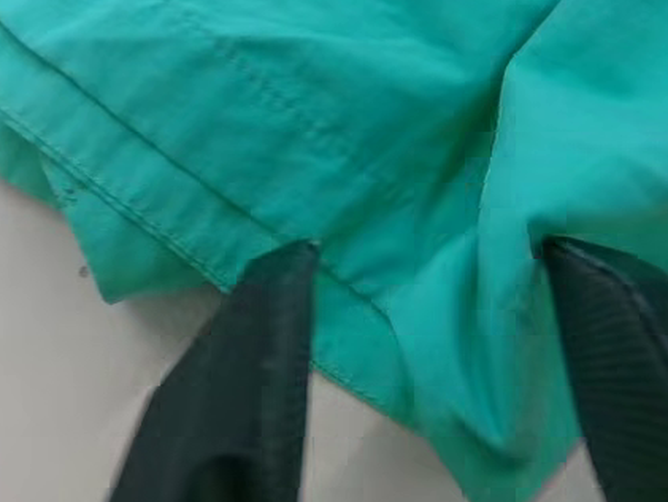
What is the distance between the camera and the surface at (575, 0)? About 11.2 centimeters.
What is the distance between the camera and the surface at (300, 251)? About 8.6 centimeters.
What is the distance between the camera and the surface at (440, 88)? About 11.3 centimeters.
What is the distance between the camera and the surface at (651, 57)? About 11.2 centimeters.
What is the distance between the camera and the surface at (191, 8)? About 11.0 centimeters.
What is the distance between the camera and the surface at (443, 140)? About 11.9 centimeters.
